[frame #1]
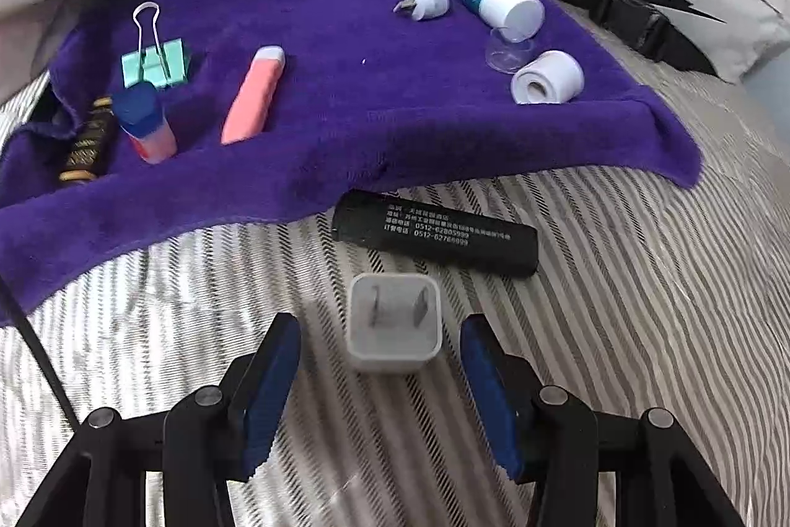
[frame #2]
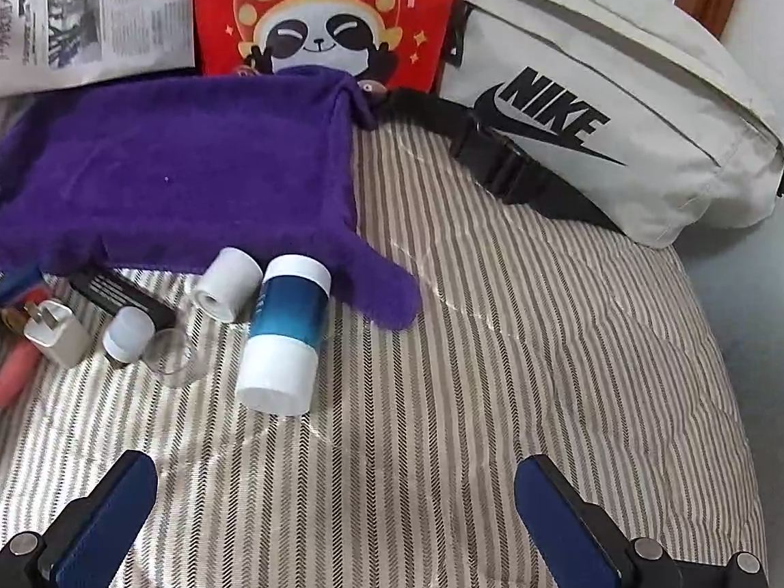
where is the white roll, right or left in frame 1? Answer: right
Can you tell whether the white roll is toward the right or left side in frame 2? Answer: left
